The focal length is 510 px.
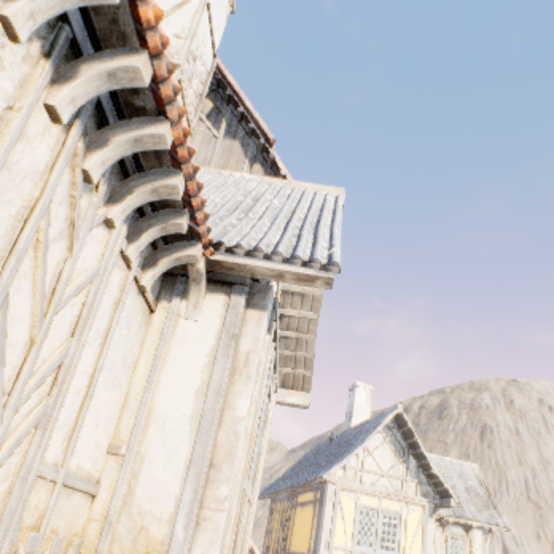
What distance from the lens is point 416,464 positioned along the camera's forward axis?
18.0m

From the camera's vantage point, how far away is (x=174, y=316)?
5.25m

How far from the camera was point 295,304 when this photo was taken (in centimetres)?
900

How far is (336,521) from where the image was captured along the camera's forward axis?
649 inches

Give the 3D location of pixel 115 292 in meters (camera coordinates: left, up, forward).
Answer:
(1.32, -0.15, 4.33)

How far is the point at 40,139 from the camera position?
302 cm

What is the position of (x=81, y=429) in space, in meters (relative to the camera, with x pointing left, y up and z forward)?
(1.51, -1.21, 4.02)

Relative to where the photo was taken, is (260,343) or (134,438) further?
(260,343)

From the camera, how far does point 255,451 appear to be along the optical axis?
6165mm

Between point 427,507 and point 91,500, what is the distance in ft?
52.8

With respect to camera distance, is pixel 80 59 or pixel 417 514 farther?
pixel 417 514

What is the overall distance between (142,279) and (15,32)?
246 centimetres

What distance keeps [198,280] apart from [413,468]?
15626 mm

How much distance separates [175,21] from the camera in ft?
27.9

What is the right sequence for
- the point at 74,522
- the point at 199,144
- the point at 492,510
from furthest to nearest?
the point at 492,510 > the point at 199,144 > the point at 74,522

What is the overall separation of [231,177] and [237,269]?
12.3 feet

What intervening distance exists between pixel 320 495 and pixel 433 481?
4165 mm

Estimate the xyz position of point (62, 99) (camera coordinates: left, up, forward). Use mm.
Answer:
(1191, 981, 3047)

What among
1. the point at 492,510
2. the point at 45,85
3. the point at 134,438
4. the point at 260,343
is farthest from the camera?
the point at 492,510

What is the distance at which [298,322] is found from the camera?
29.7ft

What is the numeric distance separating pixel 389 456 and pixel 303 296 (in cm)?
1150

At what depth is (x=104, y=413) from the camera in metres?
4.42

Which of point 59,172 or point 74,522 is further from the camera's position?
point 74,522
